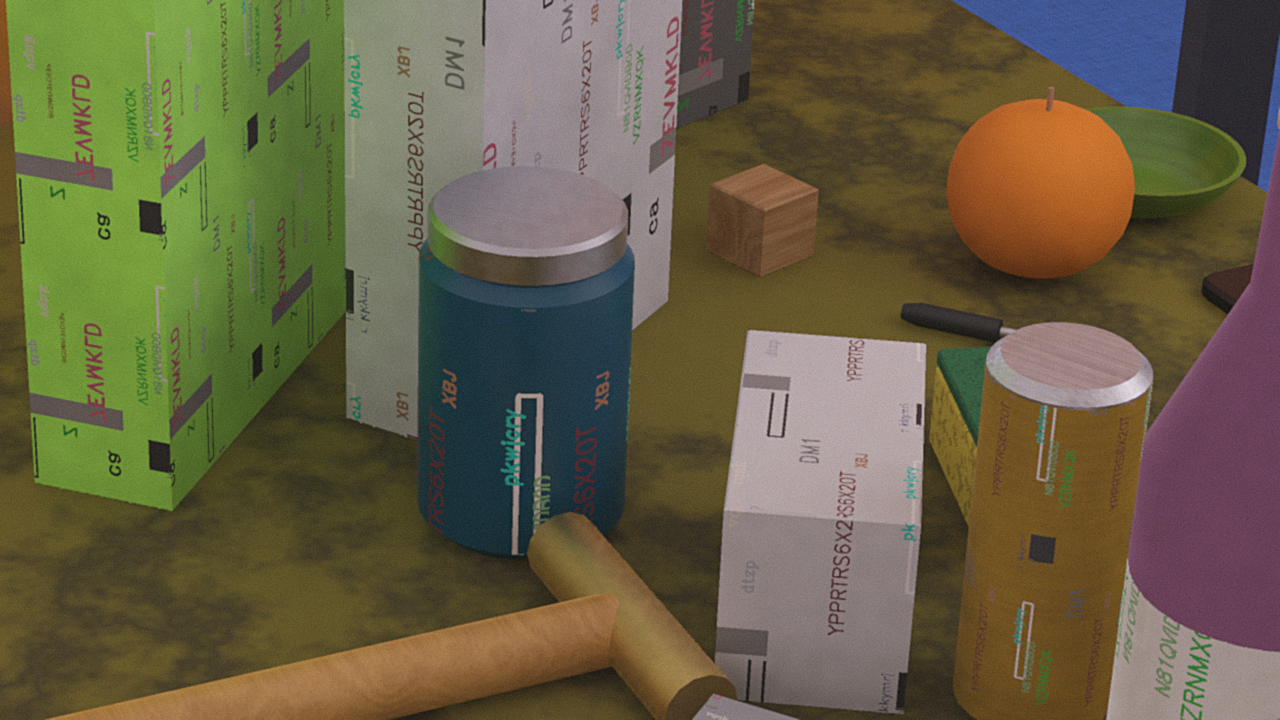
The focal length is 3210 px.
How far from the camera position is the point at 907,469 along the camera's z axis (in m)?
1.069

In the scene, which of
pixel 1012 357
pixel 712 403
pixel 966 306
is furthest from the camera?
pixel 966 306

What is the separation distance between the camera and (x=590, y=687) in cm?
108.2

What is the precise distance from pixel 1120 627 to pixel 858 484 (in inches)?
7.26

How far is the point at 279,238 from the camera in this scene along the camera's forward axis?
1.226 metres

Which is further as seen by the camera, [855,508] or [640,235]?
[640,235]

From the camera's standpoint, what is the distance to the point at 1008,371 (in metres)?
1.011

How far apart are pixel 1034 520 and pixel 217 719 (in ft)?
0.879

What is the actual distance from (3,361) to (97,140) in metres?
0.187

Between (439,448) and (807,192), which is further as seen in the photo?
(807,192)

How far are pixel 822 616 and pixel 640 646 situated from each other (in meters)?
0.061

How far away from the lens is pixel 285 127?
1.211 meters

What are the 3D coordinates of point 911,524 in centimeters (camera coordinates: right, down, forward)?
(8.8, 5.3, 103.9)

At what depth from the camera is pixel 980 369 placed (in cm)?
120.5

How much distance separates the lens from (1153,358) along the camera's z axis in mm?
1305

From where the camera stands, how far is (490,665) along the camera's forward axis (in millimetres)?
1059

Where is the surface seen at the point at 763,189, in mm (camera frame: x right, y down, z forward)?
(52, -72, 1355)
